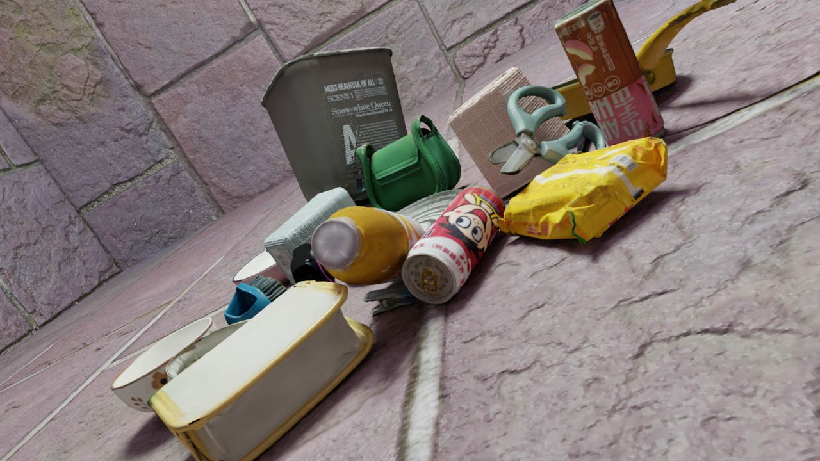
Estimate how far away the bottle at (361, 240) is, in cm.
51.9
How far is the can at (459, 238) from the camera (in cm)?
53.1
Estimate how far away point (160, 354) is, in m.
0.571
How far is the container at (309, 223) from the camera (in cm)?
79.2
